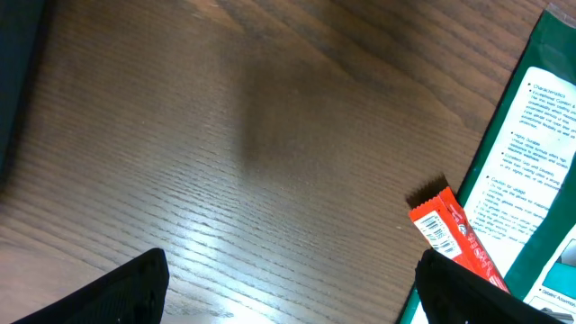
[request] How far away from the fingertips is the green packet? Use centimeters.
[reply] The green packet is 18 centimetres away.
